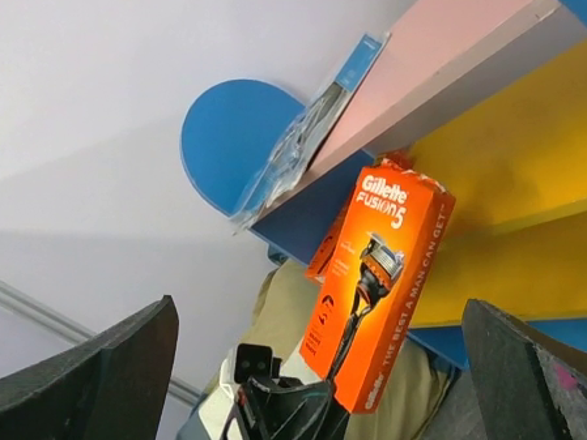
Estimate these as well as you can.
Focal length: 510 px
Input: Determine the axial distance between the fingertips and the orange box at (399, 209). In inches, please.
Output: 7.3
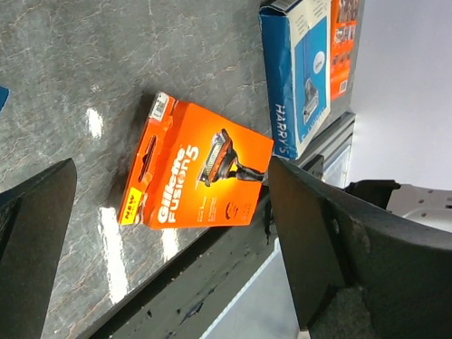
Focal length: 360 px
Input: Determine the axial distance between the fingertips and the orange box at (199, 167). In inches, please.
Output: 3.2
